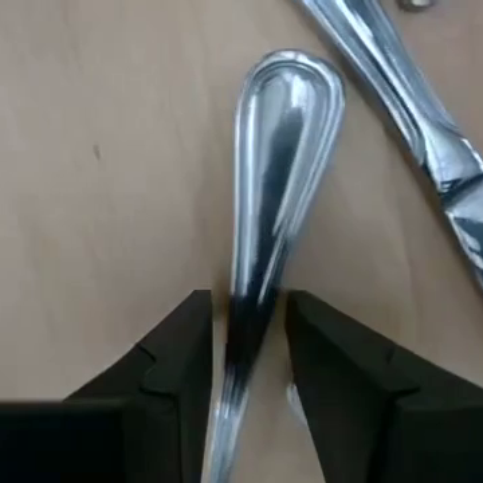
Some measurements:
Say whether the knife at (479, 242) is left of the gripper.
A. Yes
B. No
B.
